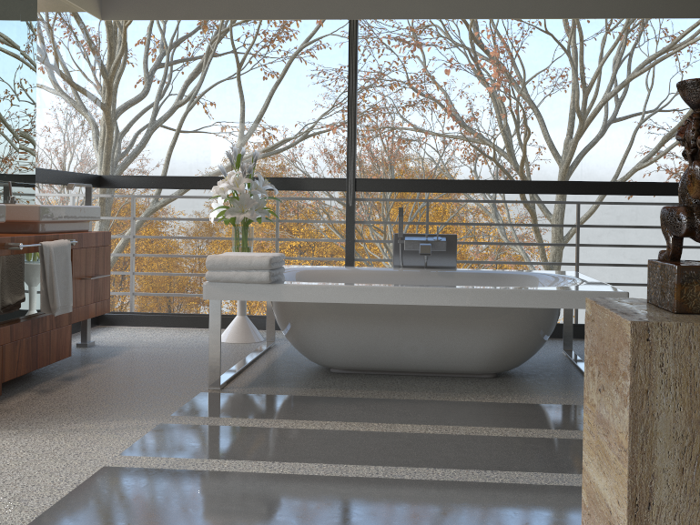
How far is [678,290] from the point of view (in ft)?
3.90

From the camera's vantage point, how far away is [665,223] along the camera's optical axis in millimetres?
1290

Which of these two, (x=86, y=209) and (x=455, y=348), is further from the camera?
(x=86, y=209)

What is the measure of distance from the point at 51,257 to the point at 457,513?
96.4 inches

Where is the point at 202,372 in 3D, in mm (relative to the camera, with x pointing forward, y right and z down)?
(4234, -763, 568)

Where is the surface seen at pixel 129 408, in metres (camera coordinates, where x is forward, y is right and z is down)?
(3.45, -0.92, 0.61)

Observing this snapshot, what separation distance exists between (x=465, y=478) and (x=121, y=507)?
1048 millimetres

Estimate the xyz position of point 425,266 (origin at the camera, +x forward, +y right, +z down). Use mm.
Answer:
(5037, 472, 22)

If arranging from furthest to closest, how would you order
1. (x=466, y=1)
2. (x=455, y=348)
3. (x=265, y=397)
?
(x=466, y=1)
(x=455, y=348)
(x=265, y=397)

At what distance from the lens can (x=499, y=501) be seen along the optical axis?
239cm

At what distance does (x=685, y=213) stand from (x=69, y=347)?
146 inches

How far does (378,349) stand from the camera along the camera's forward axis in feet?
13.3

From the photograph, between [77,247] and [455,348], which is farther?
[77,247]

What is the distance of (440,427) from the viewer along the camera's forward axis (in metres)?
3.21

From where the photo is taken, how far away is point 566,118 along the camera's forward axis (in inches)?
283

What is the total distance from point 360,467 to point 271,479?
0.31 m

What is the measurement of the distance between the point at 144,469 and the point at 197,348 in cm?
231

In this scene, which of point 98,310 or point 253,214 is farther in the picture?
point 253,214

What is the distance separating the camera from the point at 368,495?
244 cm

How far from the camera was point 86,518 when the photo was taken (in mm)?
2243

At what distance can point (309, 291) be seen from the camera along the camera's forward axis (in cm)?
376

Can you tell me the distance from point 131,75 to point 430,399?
575 centimetres

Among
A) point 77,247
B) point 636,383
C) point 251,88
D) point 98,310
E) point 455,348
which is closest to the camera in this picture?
point 636,383
